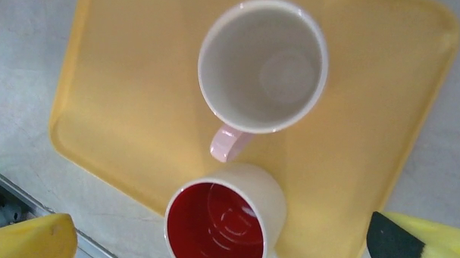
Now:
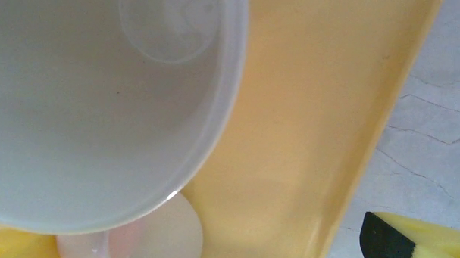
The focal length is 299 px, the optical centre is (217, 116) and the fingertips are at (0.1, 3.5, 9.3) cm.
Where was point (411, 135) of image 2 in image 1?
[430, 168]
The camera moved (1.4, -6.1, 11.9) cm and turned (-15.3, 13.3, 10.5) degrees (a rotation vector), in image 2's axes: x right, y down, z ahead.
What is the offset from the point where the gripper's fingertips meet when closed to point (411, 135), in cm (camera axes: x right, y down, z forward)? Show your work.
Same point in image 1: (430, 168)
Lens distortion: small
With the camera's turn undone = (430, 168) rotated by (15.3, -13.3, -10.5) degrees = (338, 57)
Parallax in y = 57 - 135 = -78 px
Pixels from centre = 57 - 116 = -59 px
Depth = (focal length * move down - pixels from centre * move ahead) / parallax = (299 * (-6.1) - (-59) * 11.9) / (-78) = (-1823.9 - (-702.1)) / (-78) = -1121.8 / (-78) = 14.4 cm
Right of the camera: about 9.5 cm
Down from the camera: about 1.0 cm
Offset = (right, down, depth) - fingertips = (9.5, 1.0, 14.4) - (0.1, 3.5, 9.3) = (9.4, -2.5, 5.1) cm
Between the fingers? no
